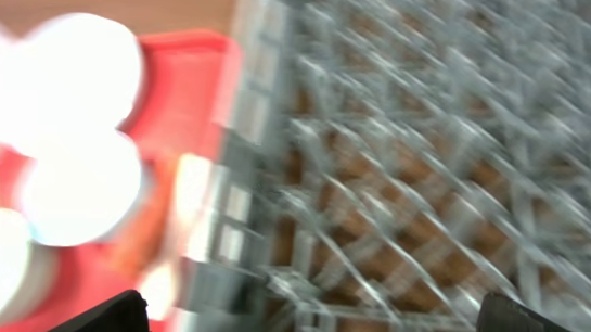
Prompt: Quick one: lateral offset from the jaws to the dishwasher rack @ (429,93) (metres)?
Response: Right by 0.105 m

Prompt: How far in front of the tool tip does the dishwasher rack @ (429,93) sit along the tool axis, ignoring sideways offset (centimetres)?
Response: Approximately 25.3 cm

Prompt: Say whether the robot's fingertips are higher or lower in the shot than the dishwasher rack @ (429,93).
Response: Lower

